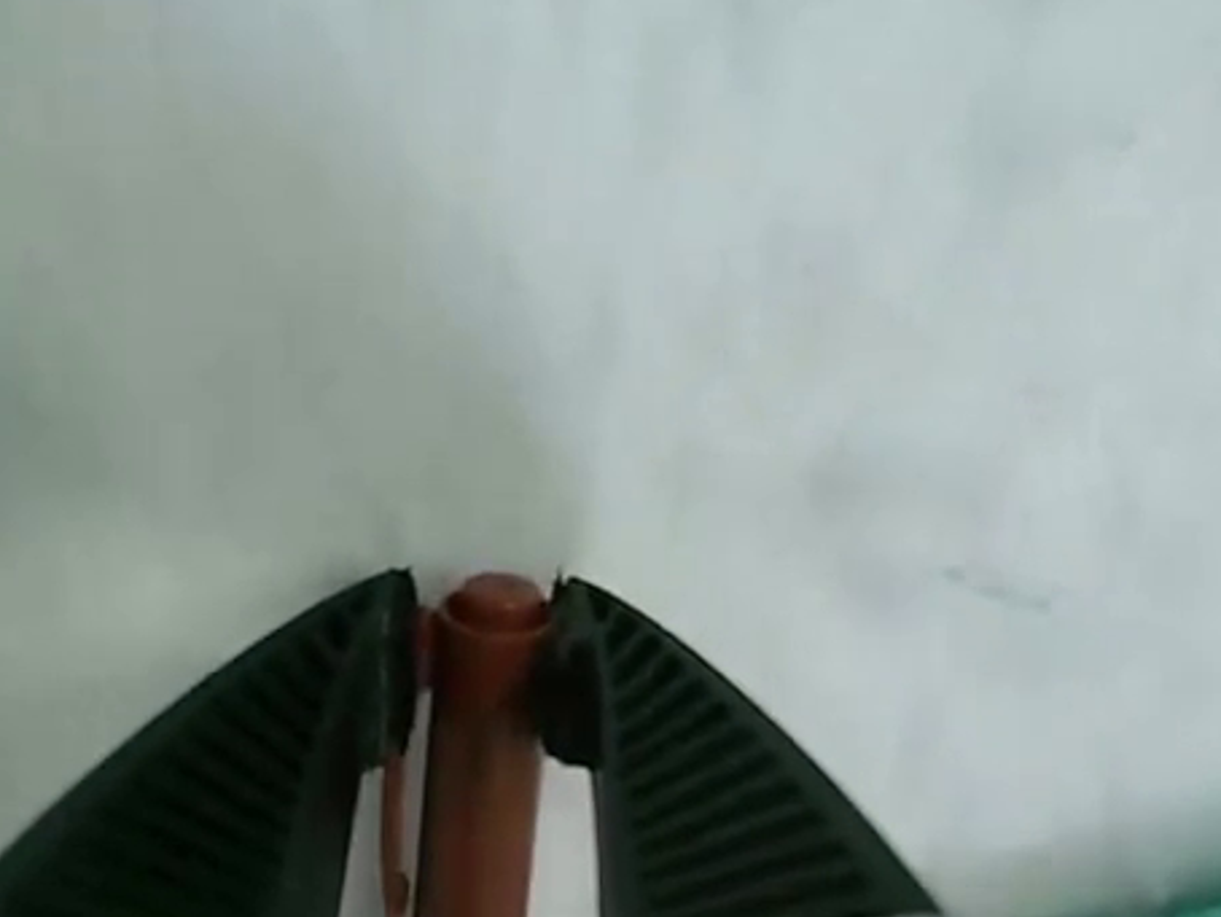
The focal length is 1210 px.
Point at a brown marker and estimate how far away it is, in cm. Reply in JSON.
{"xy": [482, 641], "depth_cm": 12.4}
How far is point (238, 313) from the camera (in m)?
0.138
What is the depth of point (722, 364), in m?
0.141
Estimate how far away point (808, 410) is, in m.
0.142
